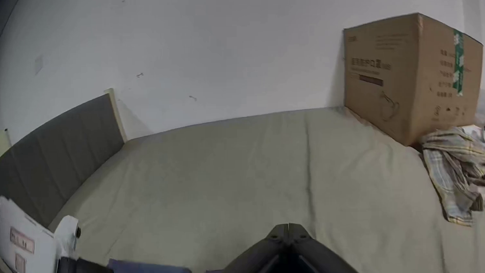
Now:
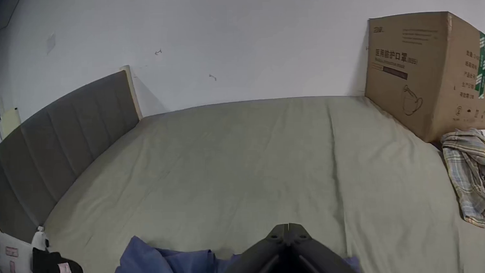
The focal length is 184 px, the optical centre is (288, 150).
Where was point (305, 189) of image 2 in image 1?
[280, 205]
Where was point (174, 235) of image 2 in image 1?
[158, 254]
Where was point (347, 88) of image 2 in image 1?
[326, 100]
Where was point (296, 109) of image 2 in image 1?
[275, 125]
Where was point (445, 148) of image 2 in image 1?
[425, 150]
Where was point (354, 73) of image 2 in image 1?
[332, 84]
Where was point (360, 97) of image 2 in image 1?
[340, 108]
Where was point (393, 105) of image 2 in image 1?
[371, 113]
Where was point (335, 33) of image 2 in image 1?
[310, 46]
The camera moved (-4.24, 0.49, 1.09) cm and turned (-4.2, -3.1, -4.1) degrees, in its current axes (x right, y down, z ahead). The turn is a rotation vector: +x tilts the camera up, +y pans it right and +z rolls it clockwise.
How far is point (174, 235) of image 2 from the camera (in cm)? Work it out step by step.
In image 1: (158, 254)
Lens distortion: too large to triangulate
Depth ≈ 29.7 cm
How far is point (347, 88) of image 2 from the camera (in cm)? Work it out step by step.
In image 1: (326, 100)
Lens distortion: small
Corrected for the turn = (326, 100) rotated by (4.2, 3.1, 4.1) degrees = (342, 88)
Shift in x = 342 - 347 = -5 px, too small to triangulate
Depth ≈ 106.1 cm
